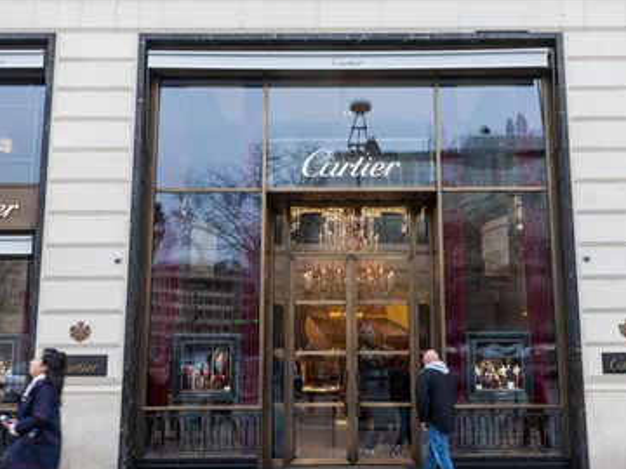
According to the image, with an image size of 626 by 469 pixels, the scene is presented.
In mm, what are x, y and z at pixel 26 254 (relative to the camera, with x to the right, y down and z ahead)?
(-4296, 305, 10489)

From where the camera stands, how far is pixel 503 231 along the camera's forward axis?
1058cm

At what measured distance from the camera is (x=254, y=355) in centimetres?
1035

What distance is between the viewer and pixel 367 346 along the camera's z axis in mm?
10749

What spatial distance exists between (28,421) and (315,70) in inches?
281

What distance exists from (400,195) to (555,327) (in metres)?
3.11

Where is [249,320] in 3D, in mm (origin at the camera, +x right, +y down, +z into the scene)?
(-962, 1315, 10470)

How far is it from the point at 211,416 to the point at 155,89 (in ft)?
17.2

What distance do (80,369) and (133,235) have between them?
2068mm

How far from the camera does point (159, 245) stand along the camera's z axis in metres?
10.7

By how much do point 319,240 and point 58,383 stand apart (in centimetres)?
582

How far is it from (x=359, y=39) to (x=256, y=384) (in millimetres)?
5584

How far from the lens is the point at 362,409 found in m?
10.6

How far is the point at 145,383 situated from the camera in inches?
404

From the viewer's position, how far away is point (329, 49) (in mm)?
10983

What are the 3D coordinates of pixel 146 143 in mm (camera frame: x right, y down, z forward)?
(-2597, -1427, 10901)

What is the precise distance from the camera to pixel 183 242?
10.8 m

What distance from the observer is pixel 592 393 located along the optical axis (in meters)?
9.55
